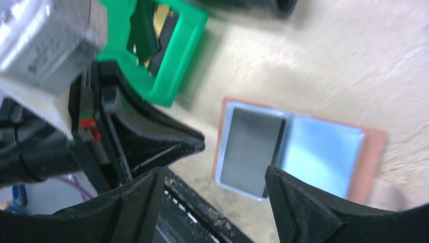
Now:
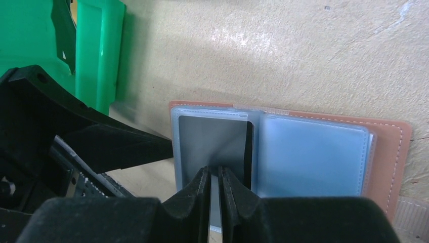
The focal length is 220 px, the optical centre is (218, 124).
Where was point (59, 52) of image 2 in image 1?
[131, 44]
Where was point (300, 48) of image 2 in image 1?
[333, 76]
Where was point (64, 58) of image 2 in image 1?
[134, 50]
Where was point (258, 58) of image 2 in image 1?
[302, 77]
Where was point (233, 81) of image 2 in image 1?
[281, 90]
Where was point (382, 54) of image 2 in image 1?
[384, 87]
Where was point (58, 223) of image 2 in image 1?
on the gripper
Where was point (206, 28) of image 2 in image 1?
[266, 51]
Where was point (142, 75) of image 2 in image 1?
[205, 75]
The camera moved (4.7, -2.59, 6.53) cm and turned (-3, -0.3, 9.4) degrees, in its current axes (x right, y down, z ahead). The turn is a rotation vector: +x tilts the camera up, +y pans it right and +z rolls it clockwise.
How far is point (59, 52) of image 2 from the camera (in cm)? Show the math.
Same point in image 1: (131, 44)
Lens distortion: small
Corrected for the turn = (131, 44) rotated by (3, 0.3, -9.4) degrees = (118, 47)
Parallax in x = 118 - 59 = 59 px
Pixels from centre = 118 - 218 = -100 px
Depth = (focal length * move right - pixels from centre * move ahead) / parallax = (220 * 4.7 - (-100) * 6.53) / 59 = (1034 - (-653)) / 59 = 1687 / 59 = 28.6 cm
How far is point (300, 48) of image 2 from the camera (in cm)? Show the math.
Same point in image 1: (333, 76)
Lens distortion: small
Corrected for the turn = (333, 76) rotated by (3, 0.3, -9.4) degrees = (326, 45)
Parallax in x = 326 - 300 = 26 px
Pixels from centre = 326 - 218 = 108 px
Depth = (focal length * move right - pixels from centre * move ahead) / parallax = (220 * 4.7 - 108 * 6.53) / 26 = (1034 - 705.24) / 26 = 328.76 / 26 = 12.6 cm
